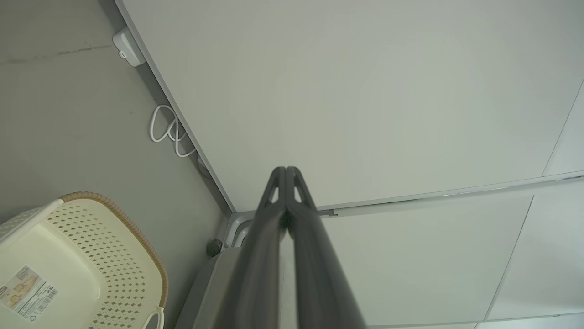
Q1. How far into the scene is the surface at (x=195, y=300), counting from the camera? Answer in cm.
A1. 62 centimetres.

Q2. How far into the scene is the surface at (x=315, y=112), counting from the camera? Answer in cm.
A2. 69 centimetres.

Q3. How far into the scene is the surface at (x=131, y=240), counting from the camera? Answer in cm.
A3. 42 centimetres.

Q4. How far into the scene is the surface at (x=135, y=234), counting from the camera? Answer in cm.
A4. 41 centimetres.

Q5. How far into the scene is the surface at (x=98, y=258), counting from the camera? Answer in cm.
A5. 44 centimetres.

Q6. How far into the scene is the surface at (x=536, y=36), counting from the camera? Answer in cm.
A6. 52 centimetres.

